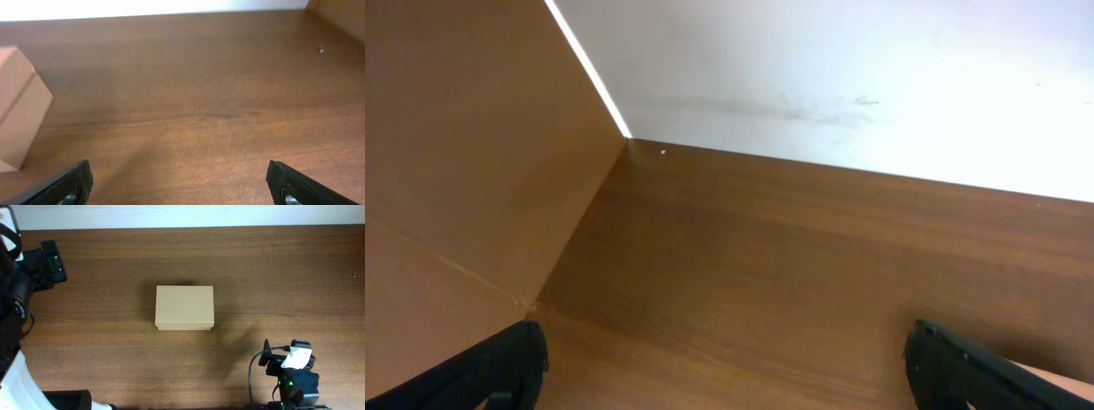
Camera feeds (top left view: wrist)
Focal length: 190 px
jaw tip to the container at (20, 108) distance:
0.265 meters
